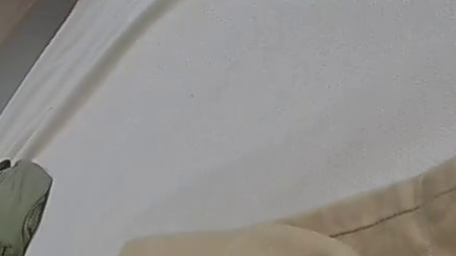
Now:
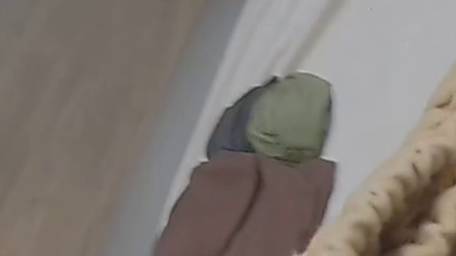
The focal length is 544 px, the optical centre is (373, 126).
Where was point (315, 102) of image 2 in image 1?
[26, 198]
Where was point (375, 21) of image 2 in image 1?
[101, 120]
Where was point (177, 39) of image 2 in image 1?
out of view
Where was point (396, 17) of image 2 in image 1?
[116, 119]
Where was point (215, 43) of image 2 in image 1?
out of view
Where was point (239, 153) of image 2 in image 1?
out of view
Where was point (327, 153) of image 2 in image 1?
out of view
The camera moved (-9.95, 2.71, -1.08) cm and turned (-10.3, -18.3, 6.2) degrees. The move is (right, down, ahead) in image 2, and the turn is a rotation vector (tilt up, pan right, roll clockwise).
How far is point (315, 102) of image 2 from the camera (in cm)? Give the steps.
In image 1: (26, 198)
Lens distortion: too large to triangulate
Depth by eye ≈ 54.1 cm
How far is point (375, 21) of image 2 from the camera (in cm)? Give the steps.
In image 1: (101, 120)
Lens distortion: too large to triangulate
Depth by eye ≈ 54.0 cm
